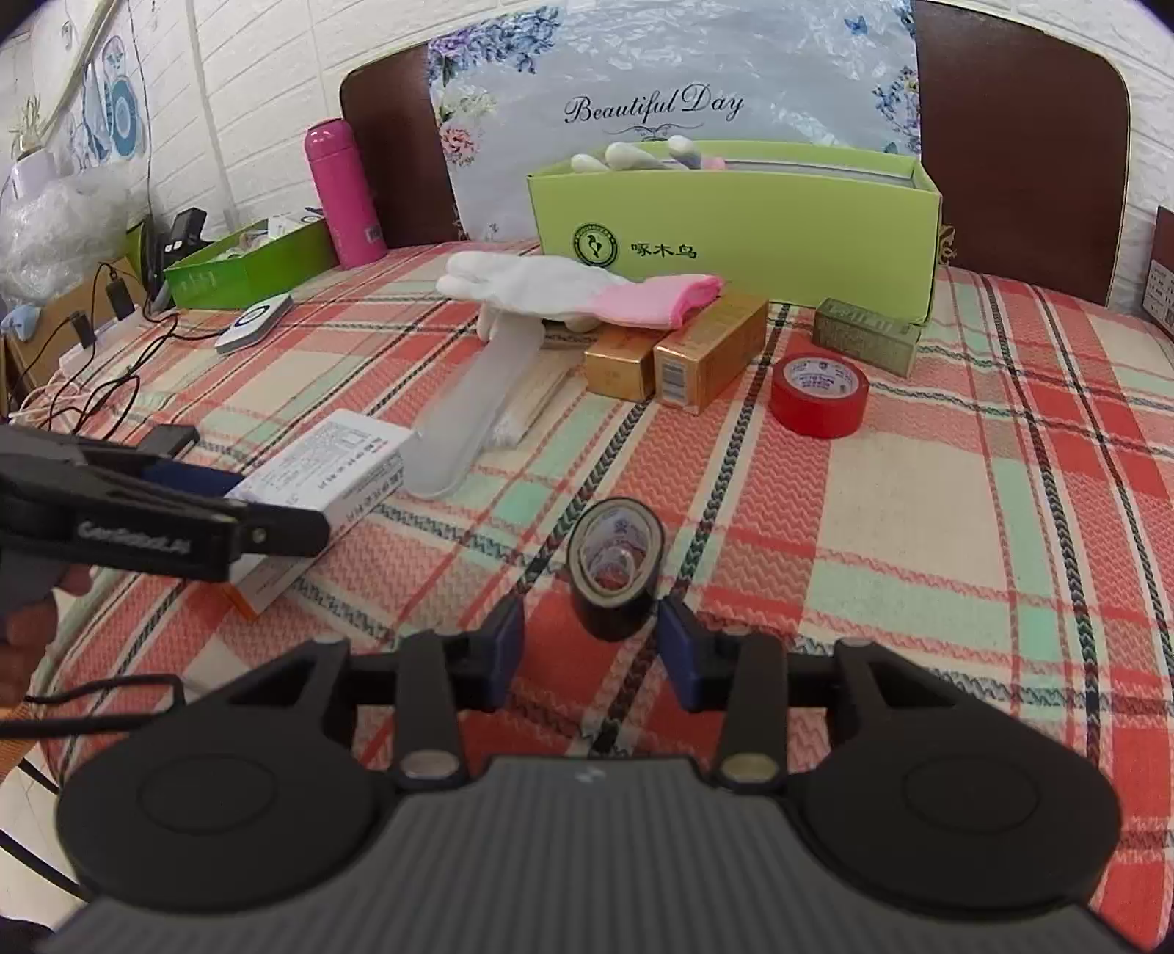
From the viewpoint of this photo, the black tape roll at (617, 541) is 16 cm away.
From the viewpoint of this photo, the brown box at (698, 359) is 23 cm away.
The longest measurement of the black tape roll at (617, 541) is around 4 cm.
The physical width of the black tape roll at (617, 541) comes out to 3 cm.
The actual distance between the black tape roll at (617, 541) and the brown box at (698, 359) is close to 11 cm.
